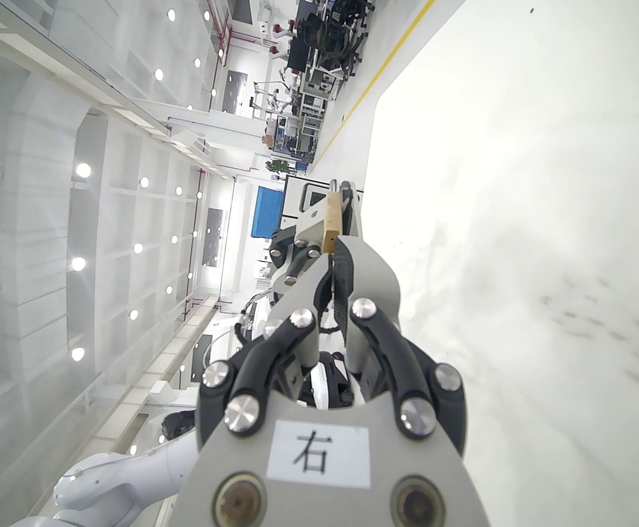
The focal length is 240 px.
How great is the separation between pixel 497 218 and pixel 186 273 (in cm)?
707.0

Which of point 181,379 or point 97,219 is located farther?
point 181,379

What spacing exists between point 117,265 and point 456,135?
5093mm

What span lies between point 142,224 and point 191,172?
2.19 meters

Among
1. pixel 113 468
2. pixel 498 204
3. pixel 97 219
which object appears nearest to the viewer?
pixel 498 204

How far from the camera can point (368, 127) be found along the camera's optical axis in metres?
2.90

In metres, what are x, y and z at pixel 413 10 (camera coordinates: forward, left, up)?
(2.059, -0.827, 2.159)

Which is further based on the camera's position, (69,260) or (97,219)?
(97,219)

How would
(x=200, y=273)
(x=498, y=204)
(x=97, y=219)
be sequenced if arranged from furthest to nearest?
(x=200, y=273) → (x=97, y=219) → (x=498, y=204)

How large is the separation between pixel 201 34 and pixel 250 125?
2.40 m

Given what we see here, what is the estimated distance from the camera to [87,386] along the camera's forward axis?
3366 mm

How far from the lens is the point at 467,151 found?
28.0 cm

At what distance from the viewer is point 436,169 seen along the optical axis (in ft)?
1.10

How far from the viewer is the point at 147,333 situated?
16.129 feet

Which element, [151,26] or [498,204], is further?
[151,26]

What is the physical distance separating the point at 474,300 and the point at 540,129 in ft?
0.55

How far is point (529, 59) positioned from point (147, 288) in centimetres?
603.0

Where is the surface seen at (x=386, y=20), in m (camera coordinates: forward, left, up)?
(2.755, -0.764, 2.739)

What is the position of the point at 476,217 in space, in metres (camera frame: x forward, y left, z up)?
(0.257, -0.167, 0.033)

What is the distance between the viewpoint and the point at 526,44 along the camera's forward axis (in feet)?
0.69

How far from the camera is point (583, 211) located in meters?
0.16

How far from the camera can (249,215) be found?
6.31m

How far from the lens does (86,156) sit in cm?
295.3
